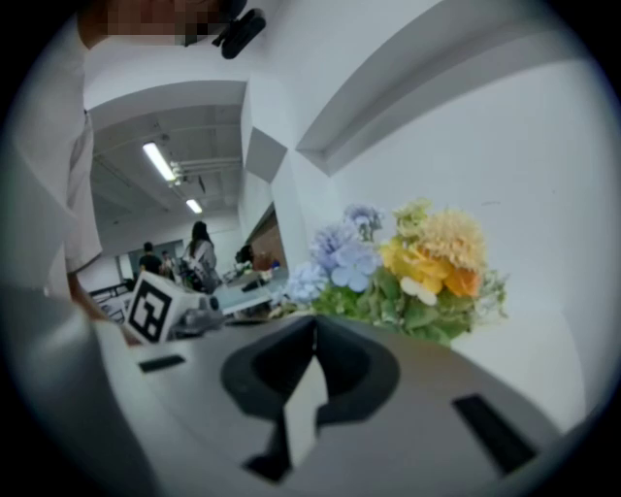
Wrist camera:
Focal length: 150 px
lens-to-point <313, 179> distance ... 26.1 inches
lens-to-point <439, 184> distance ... 12.2 inches
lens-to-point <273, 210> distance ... 60.6 inches
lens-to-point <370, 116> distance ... 16.7 inches
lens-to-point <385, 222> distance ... 19.4 inches
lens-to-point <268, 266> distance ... 51.3 inches
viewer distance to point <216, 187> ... 147.0 inches
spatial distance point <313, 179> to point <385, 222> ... 15.3 inches
